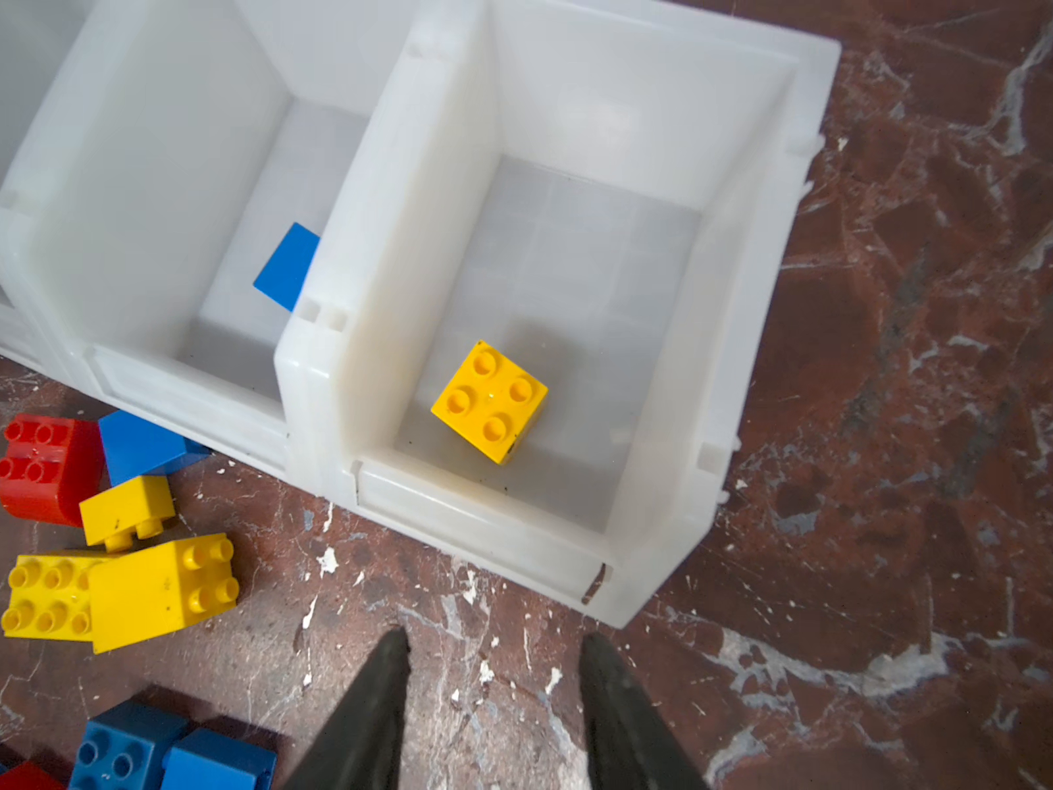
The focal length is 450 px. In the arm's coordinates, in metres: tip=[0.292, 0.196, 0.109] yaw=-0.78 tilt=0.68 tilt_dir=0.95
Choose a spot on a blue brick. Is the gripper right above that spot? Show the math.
Blue brick: pixel (212, 761)
Where the gripper would land: (506, 586)
Gap right in the picture ≈ -0.121 m
Gap up in the picture ≈ -0.067 m
Picture right, in the arm's axes = (cos(yaw), sin(yaw)) = (cos(-0.78), sin(-0.78)) = (0.711, -0.703)
Picture up, in the arm's axes = (-sin(yaw), cos(yaw)) = (0.703, 0.711)
Move = gap right × picture right + gap up × picture up = -0.121 × (0.711, -0.703) + (-0.067) × (0.703, 0.711) = (-0.133, 0.037) m
Goal = tip + move = (0.292, 0.196) + (-0.133, 0.037) = (0.159, 0.233) m
Length of the move = √((-0.133)² + 0.037²) = 0.138 m
Lined up (within 0.02 m)? 0.138 ≥ 0.02, so no
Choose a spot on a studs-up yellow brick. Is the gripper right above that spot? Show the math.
Studs-up yellow brick: pixel (488, 404)
Where the gripper would land: (506, 586)
Gap right in the picture ≈ -0.005 m
Gap up in the picture ≈ 0.061 m
Picture right, in the arm's axes = (cos(yaw), sin(yaw)) = (cos(-0.78), sin(-0.78)) = (0.711, -0.703)
Picture up, in the arm's axes = (-sin(yaw), cos(yaw)) = (0.703, 0.711)
Move = gap right × picture right + gap up × picture up = -0.005 × (0.711, -0.703) + 0.061 × (0.703, 0.711) = (0.039, 0.047) m
Goal = tip + move = (0.292, 0.196) + (0.039, 0.047) = (0.331, 0.243) m
Length of the move = √(0.039² + 0.047²) = 0.061 m
Lined up (within 0.02 m)? 0.061 ≥ 0.02, so no
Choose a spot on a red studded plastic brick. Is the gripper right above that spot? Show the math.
Red studded plastic brick: pixel (50, 470)
Where the gripper would land: (506, 586)
Gap right in the picture ≈ -0.208 m
Gap up in the picture ≈ 0.042 m
Picture right, in the arm's axes = (cos(yaw), sin(yaw)) = (cos(-0.78), sin(-0.78)) = (0.711, -0.703)
Picture up, in the arm's axes = (-sin(yaw), cos(yaw)) = (0.703, 0.711)
Move = gap right × picture right + gap up × picture up = -0.208 × (0.711, -0.703) + 0.042 × (0.703, 0.711) = (-0.118, 0.176) m
Goal = tip + move = (0.292, 0.196) + (-0.118, 0.176) = (0.174, 0.372) m
Length of the move = √((-0.118)² + 0.176²) = 0.212 m
Lined up (within 0.02 m)? 0.212 ≥ 0.02, so no
